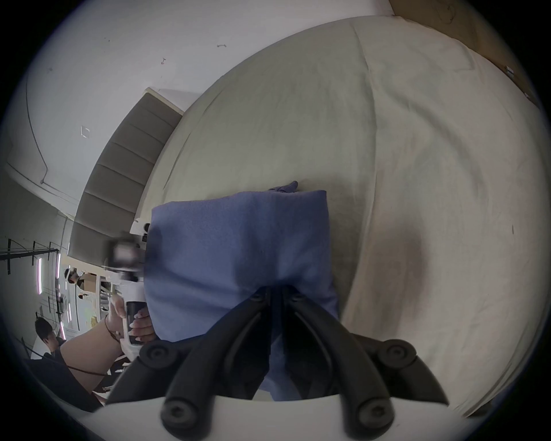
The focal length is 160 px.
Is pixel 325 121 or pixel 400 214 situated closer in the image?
pixel 400 214

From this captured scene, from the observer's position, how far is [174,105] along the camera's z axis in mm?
859

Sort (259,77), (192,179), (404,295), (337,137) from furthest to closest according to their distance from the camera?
1. (259,77)
2. (192,179)
3. (337,137)
4. (404,295)

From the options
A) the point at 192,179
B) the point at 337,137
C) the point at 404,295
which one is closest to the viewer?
the point at 404,295

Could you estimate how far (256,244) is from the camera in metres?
0.11

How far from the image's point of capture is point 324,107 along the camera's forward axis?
0.503 ft

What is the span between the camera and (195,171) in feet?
0.91

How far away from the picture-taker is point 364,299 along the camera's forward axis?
8.8 cm

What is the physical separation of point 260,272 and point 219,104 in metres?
0.48

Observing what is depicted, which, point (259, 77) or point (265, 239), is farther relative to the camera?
point (259, 77)

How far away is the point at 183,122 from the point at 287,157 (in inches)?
33.39

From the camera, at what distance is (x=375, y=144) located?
0.362 ft

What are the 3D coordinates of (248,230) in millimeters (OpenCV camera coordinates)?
(-19, 7, 110)

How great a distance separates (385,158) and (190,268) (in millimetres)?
187

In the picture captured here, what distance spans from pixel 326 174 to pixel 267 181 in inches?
2.40

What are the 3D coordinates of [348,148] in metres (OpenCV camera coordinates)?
(0.063, -0.062, 0.123)

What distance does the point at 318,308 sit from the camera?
0.07 metres

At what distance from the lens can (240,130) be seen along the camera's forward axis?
233mm

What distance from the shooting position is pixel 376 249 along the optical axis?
0.09m

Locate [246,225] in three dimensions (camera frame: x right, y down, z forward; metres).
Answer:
(-0.020, 0.003, 0.110)

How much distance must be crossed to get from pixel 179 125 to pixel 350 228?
3.400 ft

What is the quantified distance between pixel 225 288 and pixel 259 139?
0.18 meters

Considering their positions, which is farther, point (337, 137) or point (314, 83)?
point (314, 83)
